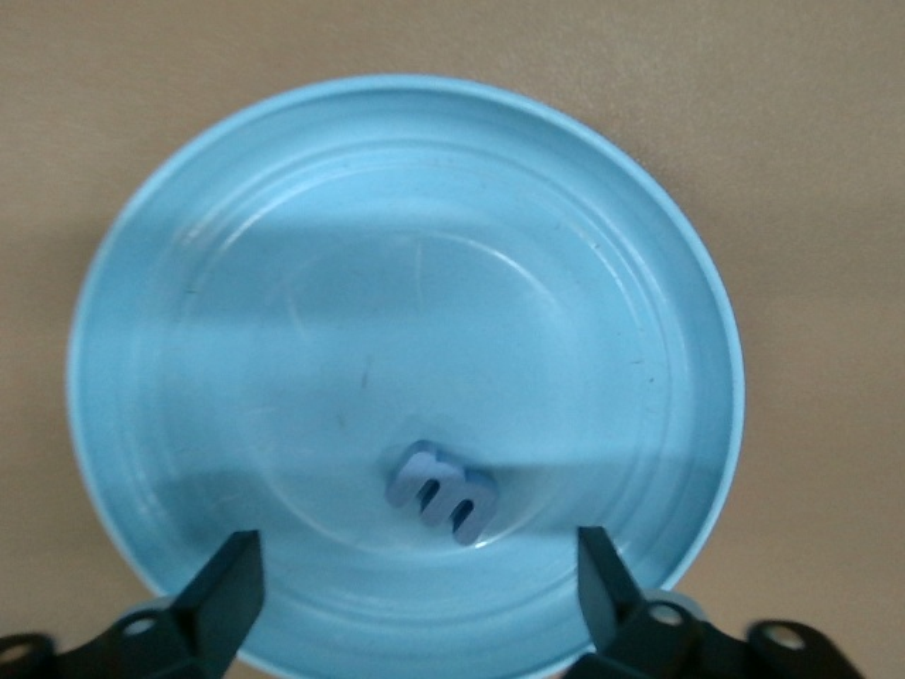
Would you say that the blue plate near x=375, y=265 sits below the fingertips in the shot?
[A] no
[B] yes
A
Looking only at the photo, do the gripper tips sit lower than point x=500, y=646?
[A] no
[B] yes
A
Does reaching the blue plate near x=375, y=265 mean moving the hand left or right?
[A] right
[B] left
B
